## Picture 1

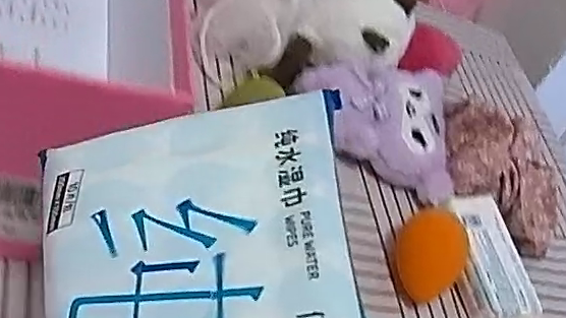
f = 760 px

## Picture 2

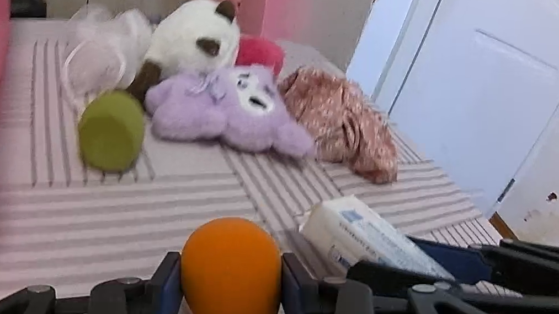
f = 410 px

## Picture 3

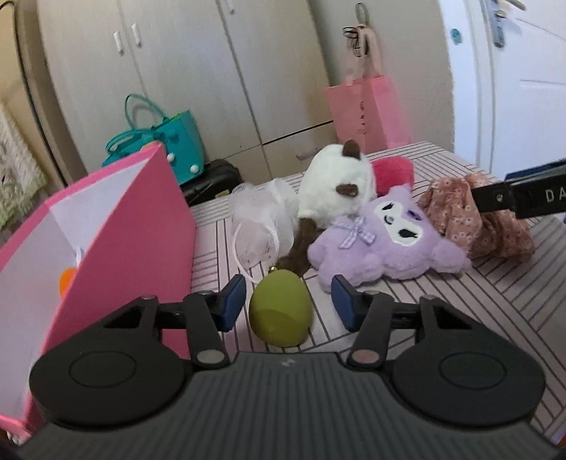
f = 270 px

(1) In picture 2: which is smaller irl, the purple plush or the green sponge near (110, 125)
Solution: The green sponge
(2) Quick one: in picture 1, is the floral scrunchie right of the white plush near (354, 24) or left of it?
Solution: Right
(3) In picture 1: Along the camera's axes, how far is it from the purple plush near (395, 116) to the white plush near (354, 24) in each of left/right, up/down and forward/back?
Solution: Left: 2.0 centimeters, up: 6.0 centimeters, forward: 2.1 centimeters
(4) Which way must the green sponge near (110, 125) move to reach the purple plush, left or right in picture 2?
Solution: Right
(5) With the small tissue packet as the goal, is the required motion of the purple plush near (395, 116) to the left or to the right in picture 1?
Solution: Right
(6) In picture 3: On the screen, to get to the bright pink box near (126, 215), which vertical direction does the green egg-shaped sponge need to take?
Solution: Up
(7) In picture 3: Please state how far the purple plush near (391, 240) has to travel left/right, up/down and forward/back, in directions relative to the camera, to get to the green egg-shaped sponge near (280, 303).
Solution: Left: 7.7 centimeters, down: 3.5 centimeters, back: 2.4 centimeters
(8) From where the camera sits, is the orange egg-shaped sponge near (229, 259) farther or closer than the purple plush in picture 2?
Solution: Closer
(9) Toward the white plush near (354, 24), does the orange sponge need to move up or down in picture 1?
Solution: Up
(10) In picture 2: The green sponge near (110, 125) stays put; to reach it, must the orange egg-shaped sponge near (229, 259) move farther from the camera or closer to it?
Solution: Farther
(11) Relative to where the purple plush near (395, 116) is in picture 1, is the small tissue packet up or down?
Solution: Down
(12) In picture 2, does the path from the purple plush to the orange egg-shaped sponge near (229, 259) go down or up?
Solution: Down
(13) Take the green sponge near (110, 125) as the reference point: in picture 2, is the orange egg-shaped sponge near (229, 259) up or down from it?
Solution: Down
